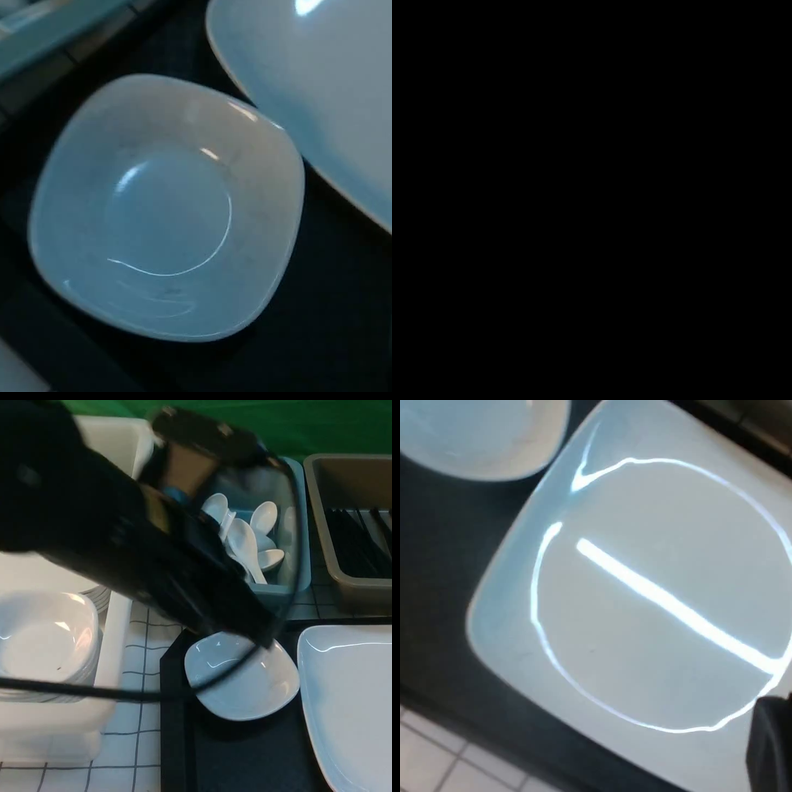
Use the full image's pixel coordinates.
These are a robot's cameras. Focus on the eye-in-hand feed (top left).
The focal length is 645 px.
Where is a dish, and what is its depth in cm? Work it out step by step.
Pixel: (162, 207)
Endpoints: (47, 159), (289, 260)
Span in pixels = √((289 − 47)² + (260 − 159)²) = 262 px
Real span ≈ 12.3 cm
Distance = focal length × real span / span in pixels = 645 × 12.3 / 262 = 30.3 cm
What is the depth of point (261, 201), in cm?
32.6
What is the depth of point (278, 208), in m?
0.319
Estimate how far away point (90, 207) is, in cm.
31.5
